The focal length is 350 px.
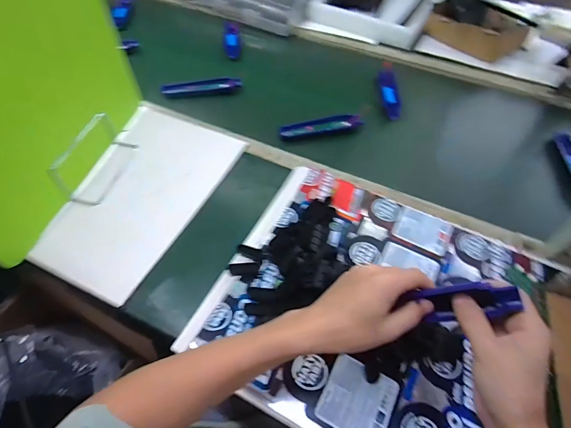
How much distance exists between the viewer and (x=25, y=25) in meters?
0.452

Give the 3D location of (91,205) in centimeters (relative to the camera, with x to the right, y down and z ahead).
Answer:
(-33.2, -1.5, 59.6)

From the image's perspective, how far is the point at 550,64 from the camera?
860 millimetres

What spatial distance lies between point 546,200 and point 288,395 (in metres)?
0.598

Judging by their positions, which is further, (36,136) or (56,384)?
(56,384)

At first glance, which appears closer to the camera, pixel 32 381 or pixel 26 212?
pixel 26 212

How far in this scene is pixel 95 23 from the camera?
1.824 ft

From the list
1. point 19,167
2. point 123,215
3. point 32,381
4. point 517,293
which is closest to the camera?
point 517,293

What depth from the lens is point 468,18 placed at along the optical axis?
850 mm

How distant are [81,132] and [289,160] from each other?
0.361 m

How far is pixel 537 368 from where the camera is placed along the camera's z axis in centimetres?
29.4

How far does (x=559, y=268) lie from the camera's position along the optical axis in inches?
20.31

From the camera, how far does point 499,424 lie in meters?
0.296

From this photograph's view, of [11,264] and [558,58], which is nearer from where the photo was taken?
[11,264]

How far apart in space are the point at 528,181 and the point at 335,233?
45.8 cm

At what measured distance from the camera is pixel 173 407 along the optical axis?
12.50 inches

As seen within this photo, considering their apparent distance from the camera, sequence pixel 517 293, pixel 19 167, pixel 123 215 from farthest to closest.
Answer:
pixel 123 215
pixel 19 167
pixel 517 293

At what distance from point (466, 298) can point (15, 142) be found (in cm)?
59.7

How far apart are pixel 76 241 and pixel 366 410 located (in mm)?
484

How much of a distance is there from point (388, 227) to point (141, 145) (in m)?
0.491

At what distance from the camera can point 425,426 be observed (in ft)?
1.337

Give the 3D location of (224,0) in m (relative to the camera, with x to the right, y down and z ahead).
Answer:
(-0.171, -0.604, 0.982)

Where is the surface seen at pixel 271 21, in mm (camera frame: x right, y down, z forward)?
(-37, -498, 899)
